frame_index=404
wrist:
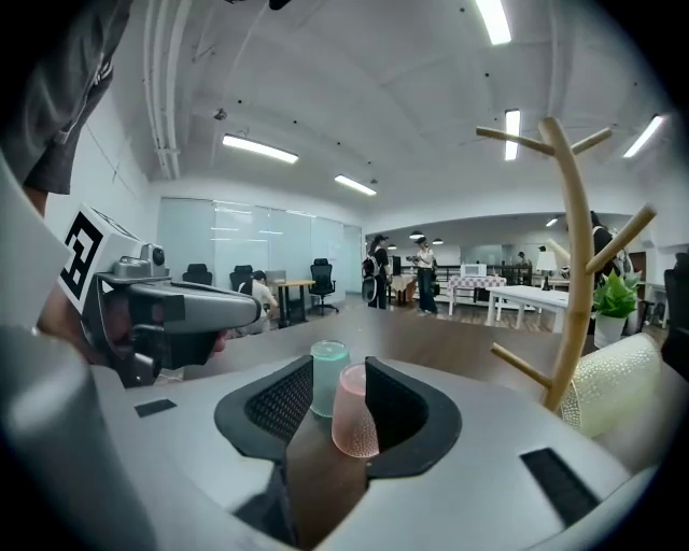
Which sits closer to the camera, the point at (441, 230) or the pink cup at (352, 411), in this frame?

The pink cup at (352, 411).

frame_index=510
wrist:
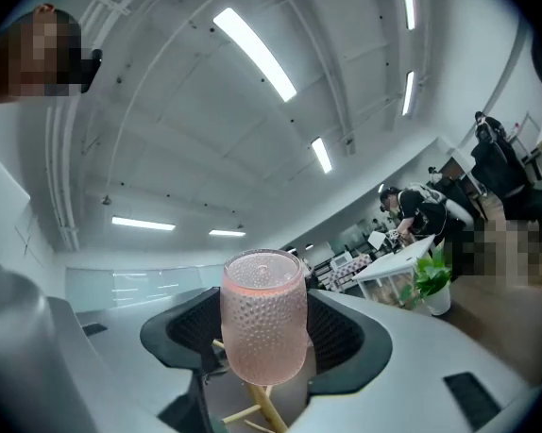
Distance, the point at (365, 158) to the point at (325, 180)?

1.43 metres.

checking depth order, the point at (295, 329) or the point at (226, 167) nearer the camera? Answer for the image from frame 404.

The point at (295, 329).

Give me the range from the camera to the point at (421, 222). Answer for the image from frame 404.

4.00 metres.

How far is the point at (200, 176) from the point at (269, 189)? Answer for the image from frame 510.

2.05 metres.

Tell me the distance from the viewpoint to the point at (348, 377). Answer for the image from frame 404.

0.16 metres.

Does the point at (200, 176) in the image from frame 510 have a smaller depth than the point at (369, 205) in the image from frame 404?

Yes.

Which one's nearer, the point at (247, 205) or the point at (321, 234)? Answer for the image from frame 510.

The point at (247, 205).

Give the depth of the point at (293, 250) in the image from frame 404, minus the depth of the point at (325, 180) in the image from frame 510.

-0.63 metres.

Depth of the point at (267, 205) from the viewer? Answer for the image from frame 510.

5.07 metres.

